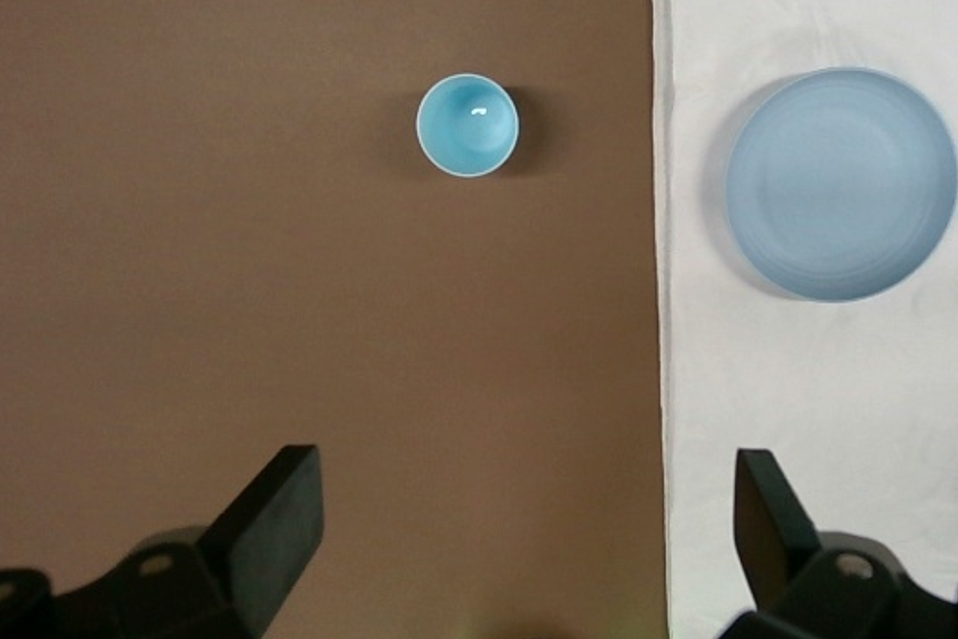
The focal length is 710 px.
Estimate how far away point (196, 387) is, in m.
0.650
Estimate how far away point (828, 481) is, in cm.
65.6
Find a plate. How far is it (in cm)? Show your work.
Position in the image: (842, 166)
Endpoints: (726, 184), (957, 184)
Apparent span = 957 - 726 = 231 px
Actual span: about 19.7 cm
Distance from the camera = focal length * actual span / apparent span = 710 * 19.7 / 231 = 60.5 cm
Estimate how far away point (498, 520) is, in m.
0.668
